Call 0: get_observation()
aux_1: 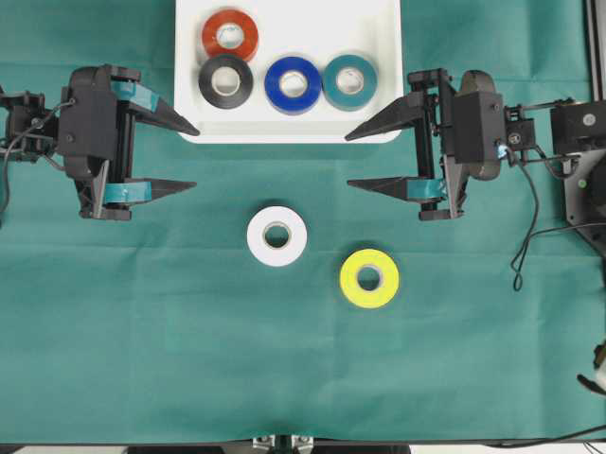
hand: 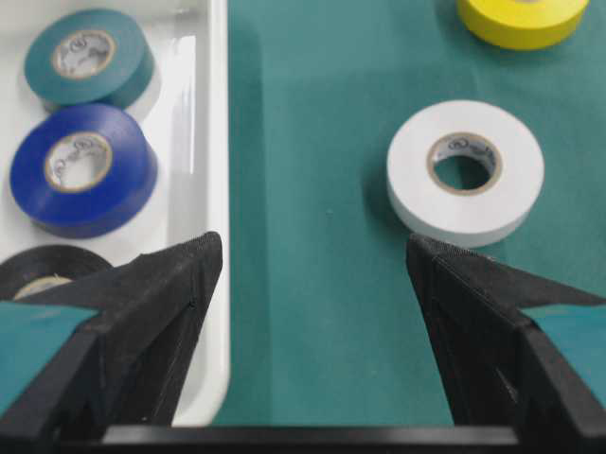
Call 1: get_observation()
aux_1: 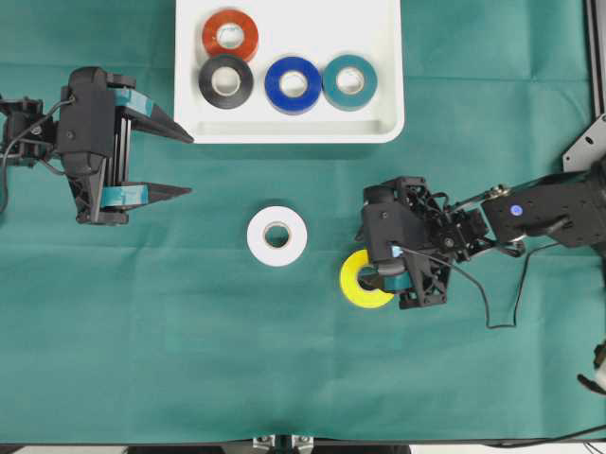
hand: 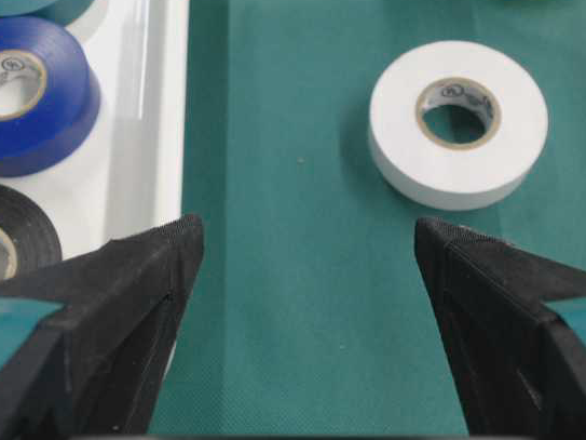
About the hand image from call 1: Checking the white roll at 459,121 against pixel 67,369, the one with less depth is pixel 67,369.
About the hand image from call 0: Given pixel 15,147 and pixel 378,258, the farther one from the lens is pixel 15,147.
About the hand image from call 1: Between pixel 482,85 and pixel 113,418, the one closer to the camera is pixel 113,418.
